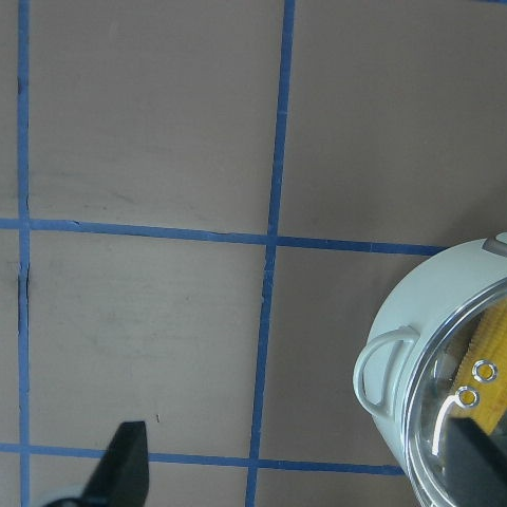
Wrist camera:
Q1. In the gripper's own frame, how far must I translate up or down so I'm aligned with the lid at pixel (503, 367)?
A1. 6.0cm down.

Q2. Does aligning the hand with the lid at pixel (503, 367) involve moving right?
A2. Yes.

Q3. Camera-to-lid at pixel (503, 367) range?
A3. 40.3cm.

